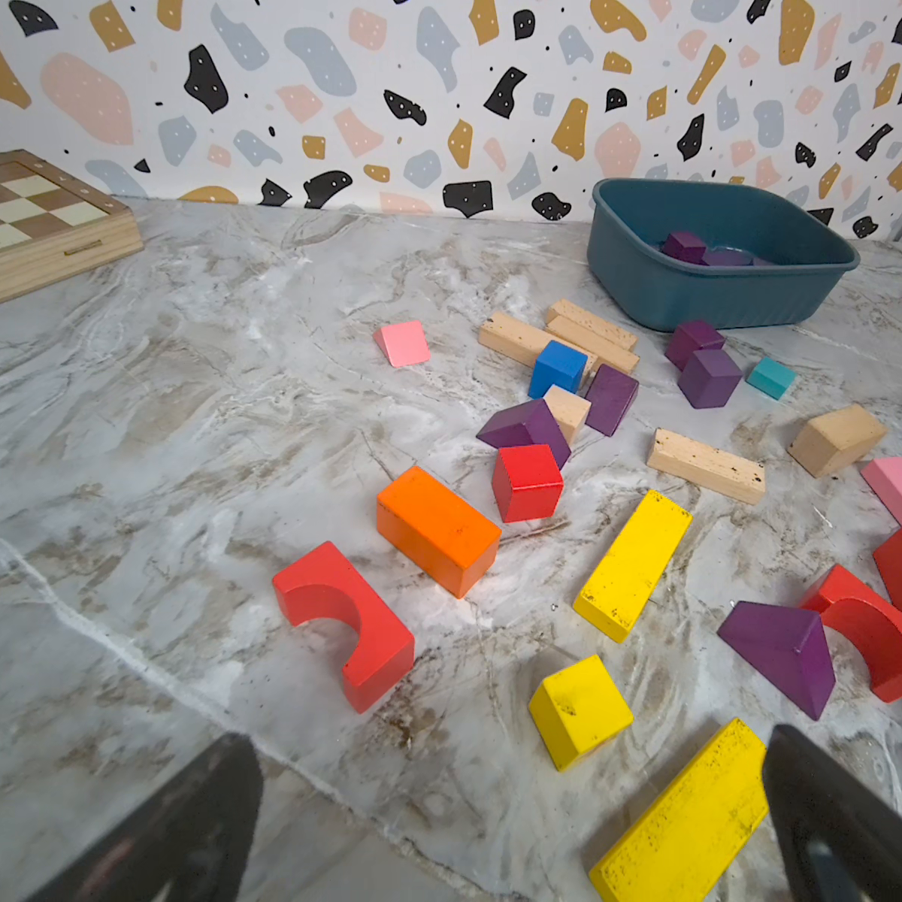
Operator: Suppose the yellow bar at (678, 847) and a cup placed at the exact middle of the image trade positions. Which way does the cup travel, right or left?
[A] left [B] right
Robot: [B]
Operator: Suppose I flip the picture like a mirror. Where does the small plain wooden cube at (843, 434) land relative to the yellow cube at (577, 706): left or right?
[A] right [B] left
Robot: [B]
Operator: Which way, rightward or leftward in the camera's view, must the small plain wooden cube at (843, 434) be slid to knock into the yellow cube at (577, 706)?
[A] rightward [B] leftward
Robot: [B]
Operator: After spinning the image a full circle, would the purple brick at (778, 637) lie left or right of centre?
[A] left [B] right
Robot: [B]
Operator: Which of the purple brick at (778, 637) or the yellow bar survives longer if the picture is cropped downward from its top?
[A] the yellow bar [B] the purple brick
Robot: [A]
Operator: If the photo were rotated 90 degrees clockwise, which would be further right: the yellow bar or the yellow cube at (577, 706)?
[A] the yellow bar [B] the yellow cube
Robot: [B]
